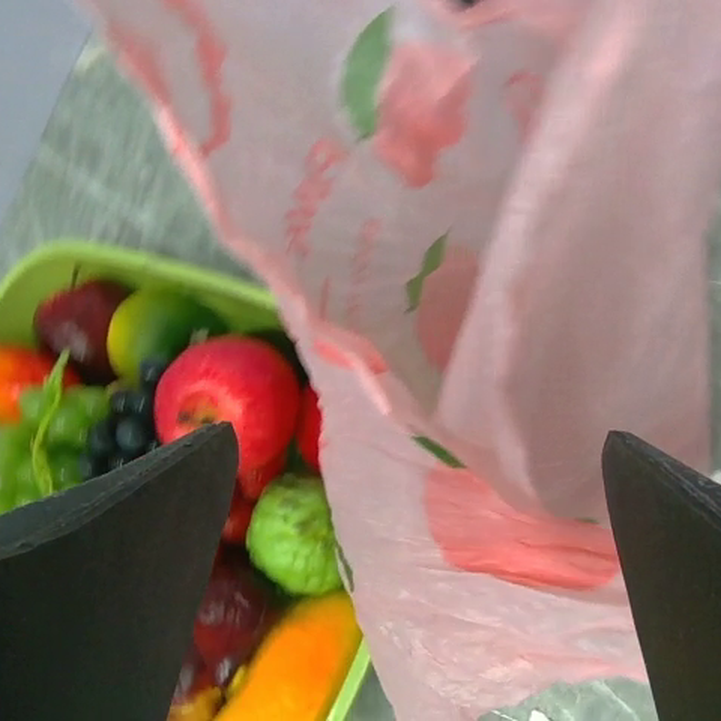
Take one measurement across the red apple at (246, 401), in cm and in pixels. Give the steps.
Real size ≈ 7.4 cm
Endpoints: (163, 377), (297, 416)
Size in the image = √((297 − 163)² + (416 − 377)²) = 140 px
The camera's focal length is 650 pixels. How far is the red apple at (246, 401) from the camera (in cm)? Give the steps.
Depth = focal length × real size ÷ size in the image = 650 × 7.4 ÷ 140 = 34.4 cm
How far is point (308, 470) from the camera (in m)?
0.390
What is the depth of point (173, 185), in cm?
53.9
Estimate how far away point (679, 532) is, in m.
0.101
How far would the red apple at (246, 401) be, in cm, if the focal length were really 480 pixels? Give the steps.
Depth = focal length × real size ÷ size in the image = 480 × 7.4 ÷ 140 = 25.4 cm
